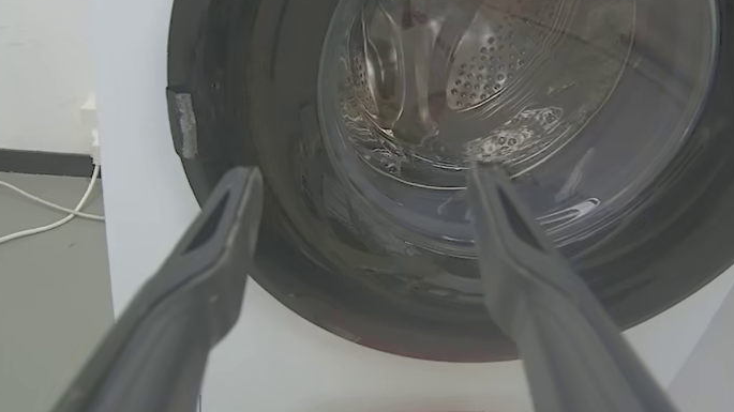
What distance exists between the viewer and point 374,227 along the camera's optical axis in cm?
44.3

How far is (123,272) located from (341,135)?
0.736 ft

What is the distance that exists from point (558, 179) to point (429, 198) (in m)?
0.12

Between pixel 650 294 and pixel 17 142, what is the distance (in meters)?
1.12

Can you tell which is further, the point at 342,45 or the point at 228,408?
the point at 228,408

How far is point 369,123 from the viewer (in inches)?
17.16

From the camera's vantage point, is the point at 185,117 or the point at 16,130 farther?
the point at 16,130

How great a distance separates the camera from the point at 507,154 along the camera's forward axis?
0.48 meters

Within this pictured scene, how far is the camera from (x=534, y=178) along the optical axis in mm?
493

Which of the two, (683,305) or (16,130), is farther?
(16,130)

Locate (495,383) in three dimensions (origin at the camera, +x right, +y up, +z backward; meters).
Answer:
(0.141, -0.194, -0.598)

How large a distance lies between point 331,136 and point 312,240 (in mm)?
84

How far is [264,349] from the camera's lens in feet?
1.74

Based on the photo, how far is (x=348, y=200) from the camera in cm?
42.9

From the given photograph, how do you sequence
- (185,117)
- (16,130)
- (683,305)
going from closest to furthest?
(185,117), (683,305), (16,130)

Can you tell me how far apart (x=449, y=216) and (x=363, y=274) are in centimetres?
9.6

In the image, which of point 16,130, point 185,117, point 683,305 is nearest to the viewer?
point 185,117

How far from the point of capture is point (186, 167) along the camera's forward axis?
37.4 cm

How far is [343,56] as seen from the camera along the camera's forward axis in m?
0.39

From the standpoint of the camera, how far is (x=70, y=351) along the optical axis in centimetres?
74.3

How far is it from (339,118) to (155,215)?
168 mm

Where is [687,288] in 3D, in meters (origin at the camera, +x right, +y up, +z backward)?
(0.284, -0.073, -0.470)

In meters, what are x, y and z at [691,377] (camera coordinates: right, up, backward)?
(0.502, -0.265, -0.828)
